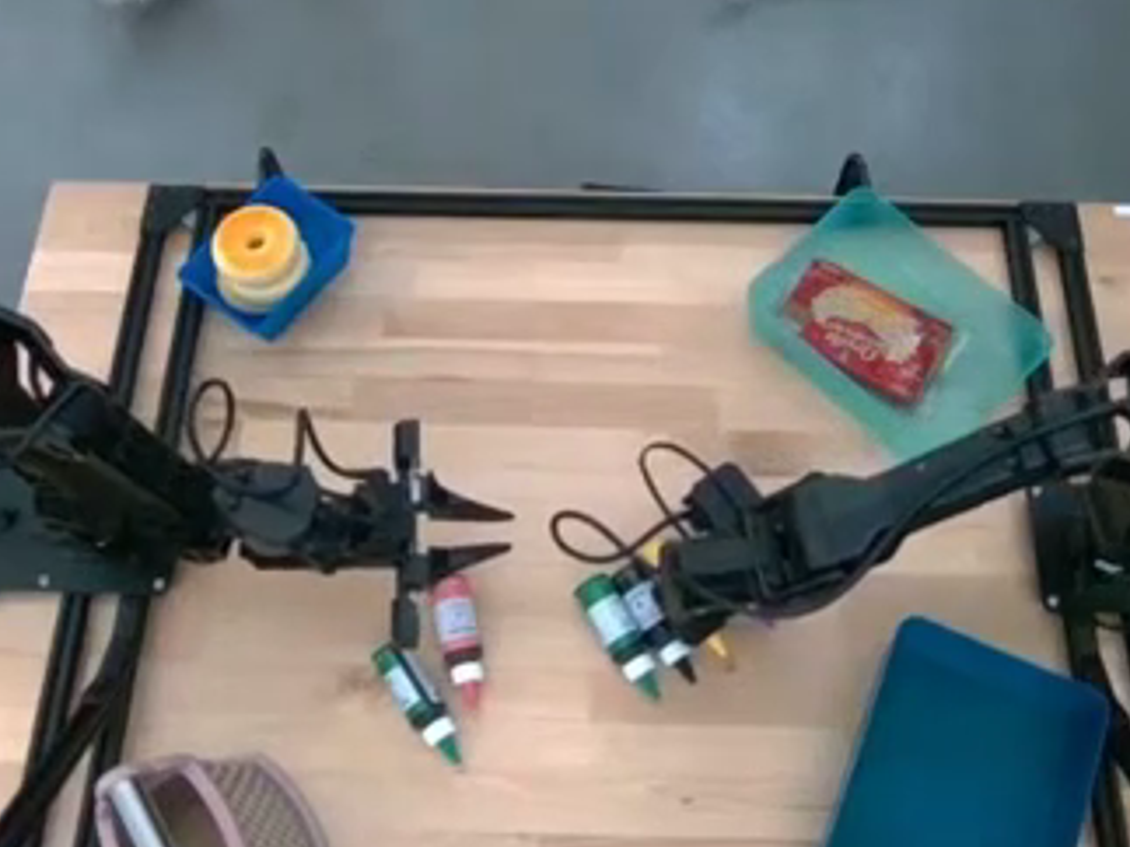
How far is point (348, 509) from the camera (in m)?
0.89
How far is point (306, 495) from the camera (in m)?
0.82
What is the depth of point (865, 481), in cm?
77.3
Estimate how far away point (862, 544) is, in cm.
76.3
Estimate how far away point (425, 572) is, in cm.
88.8
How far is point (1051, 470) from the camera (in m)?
0.68
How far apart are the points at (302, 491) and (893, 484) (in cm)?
42.1
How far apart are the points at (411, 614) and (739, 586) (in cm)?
25.5
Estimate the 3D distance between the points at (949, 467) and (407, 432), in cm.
42.7
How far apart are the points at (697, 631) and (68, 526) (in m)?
0.53
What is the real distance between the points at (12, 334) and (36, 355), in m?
0.02
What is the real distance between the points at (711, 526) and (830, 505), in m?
0.16
